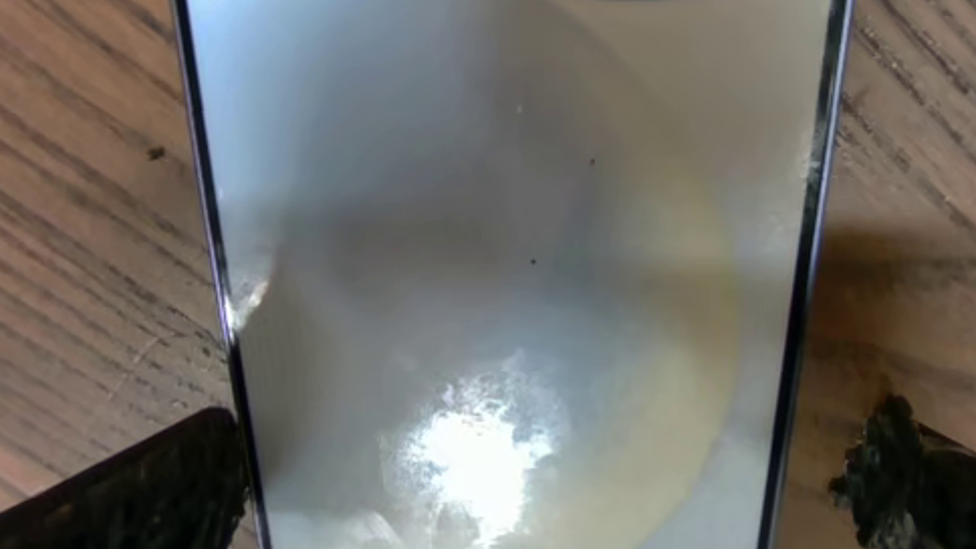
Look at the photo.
Tell me the sideways distance I'd have to cover to line up with the phone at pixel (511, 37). Answer: Left by 0.5 centimeters.
